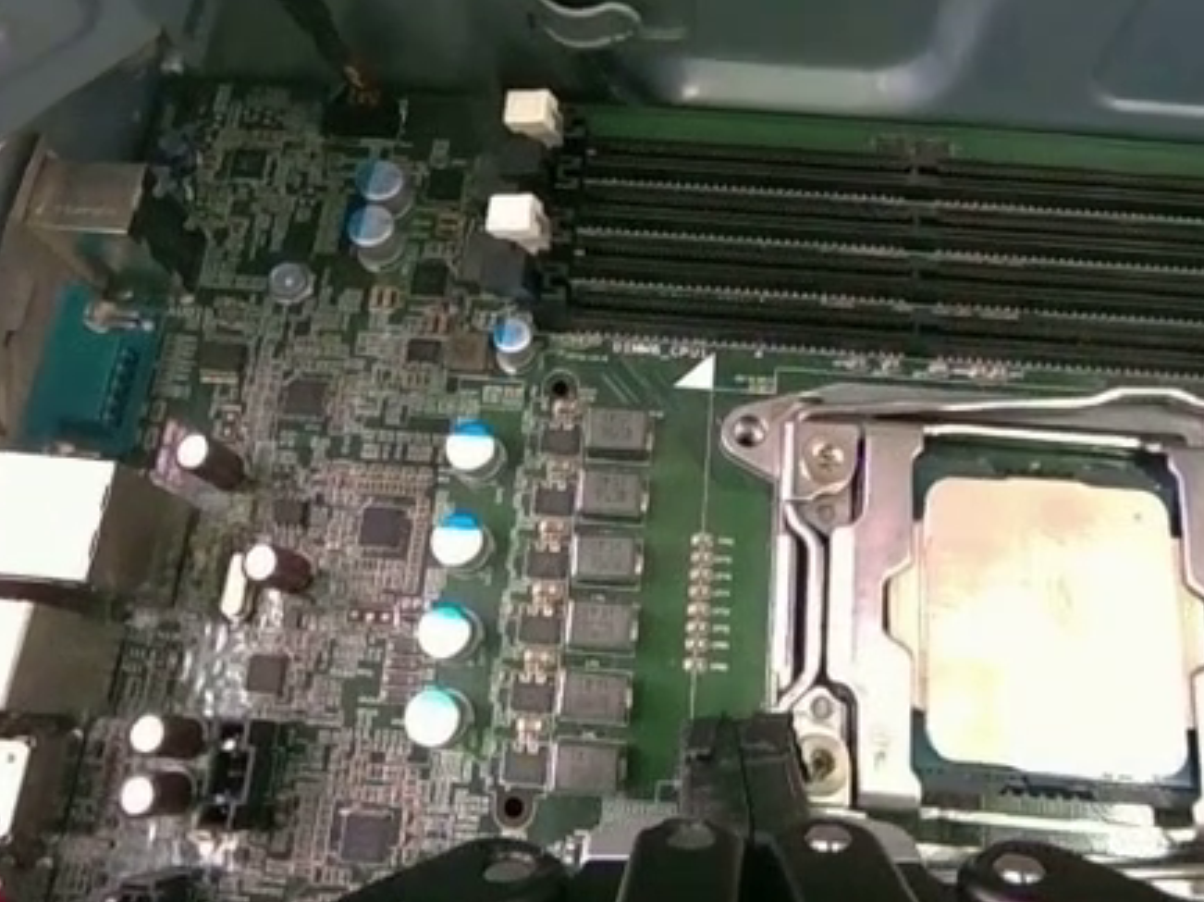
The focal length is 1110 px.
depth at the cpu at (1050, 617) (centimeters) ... 17
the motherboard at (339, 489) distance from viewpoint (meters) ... 0.18
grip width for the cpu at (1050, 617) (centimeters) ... 4
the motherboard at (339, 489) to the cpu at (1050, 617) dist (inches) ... 4
